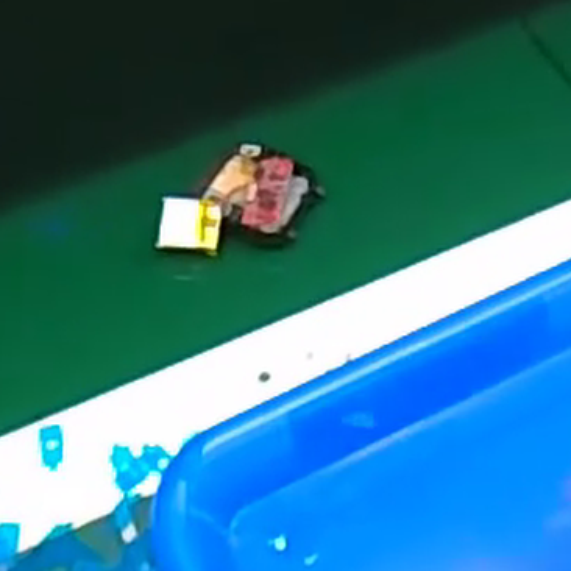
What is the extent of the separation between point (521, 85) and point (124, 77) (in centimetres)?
32.7

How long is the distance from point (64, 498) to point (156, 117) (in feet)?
1.30

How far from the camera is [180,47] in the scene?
0.76m

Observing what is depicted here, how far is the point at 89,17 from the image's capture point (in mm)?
729

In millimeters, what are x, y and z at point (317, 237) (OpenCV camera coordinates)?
(12, -18, 457)

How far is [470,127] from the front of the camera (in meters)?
0.48

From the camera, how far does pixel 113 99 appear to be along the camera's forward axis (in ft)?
2.46

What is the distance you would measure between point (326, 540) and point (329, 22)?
1.500 feet

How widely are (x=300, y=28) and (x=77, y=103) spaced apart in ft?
0.49

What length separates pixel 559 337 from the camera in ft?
1.33

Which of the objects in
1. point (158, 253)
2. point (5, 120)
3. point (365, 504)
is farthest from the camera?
point (5, 120)

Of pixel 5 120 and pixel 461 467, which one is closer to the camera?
pixel 461 467

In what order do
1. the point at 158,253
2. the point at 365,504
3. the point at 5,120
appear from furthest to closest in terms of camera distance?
the point at 5,120 > the point at 158,253 > the point at 365,504

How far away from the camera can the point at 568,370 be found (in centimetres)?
40.7

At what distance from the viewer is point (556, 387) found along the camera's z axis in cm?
40.6

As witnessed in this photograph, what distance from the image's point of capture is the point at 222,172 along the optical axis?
0.47 m

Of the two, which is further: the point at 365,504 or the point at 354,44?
the point at 354,44

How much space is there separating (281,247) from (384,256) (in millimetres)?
39

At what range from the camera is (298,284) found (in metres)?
0.45

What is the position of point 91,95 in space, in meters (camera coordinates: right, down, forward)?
(-0.119, -0.116, 0.741)

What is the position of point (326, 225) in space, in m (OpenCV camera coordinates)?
(0.016, -0.023, 0.459)

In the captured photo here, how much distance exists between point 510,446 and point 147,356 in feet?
0.45

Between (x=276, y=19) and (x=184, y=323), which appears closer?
(x=184, y=323)
